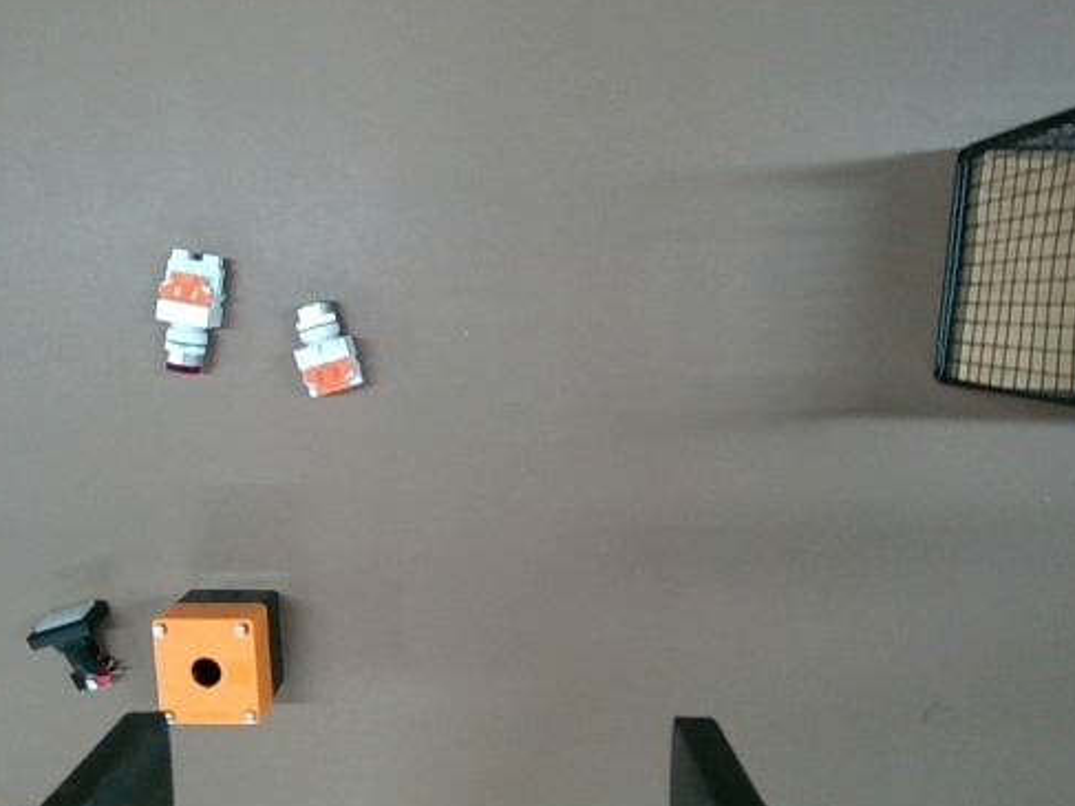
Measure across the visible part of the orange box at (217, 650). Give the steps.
Real size ≈ 9.3 cm
Endpoints: (217, 590), (217, 723)
Apparent size = 723 - 590 = 133 px
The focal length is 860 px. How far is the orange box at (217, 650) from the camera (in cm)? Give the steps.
Depth = focal length · real size / apparent size = 860 · 9.3 / 133 = 60.1 cm
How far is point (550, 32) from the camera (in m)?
0.566
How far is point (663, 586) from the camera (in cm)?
62.1
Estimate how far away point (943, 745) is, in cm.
62.9
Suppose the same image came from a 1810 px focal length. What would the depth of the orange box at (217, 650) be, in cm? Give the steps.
Depth = focal length · real size / apparent size = 1810 · 9.3 / 133 = 126.6 cm
